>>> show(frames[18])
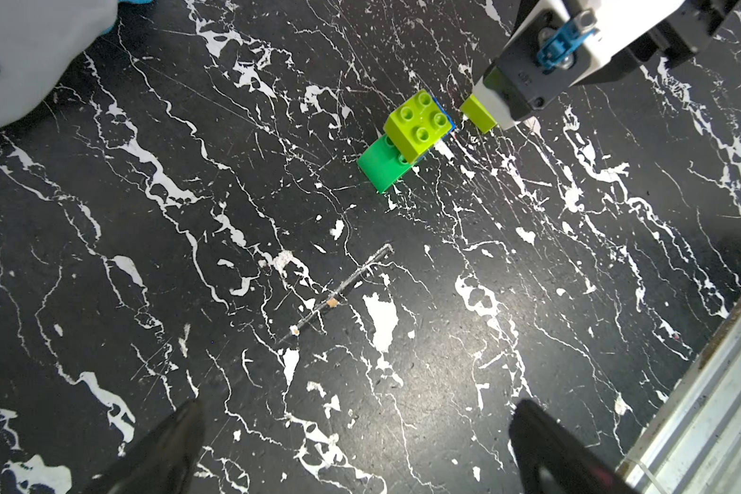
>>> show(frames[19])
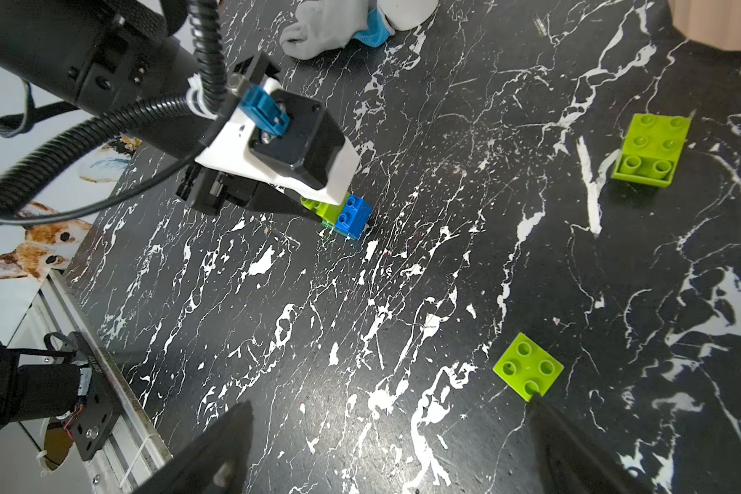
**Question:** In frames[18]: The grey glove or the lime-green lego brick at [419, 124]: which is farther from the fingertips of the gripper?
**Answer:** grey glove

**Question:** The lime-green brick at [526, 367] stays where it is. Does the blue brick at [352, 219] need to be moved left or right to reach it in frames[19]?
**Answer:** right

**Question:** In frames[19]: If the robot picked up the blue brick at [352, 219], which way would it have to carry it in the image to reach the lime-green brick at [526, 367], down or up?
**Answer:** down

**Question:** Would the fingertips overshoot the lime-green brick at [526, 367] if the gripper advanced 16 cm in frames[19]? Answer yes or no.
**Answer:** Yes.

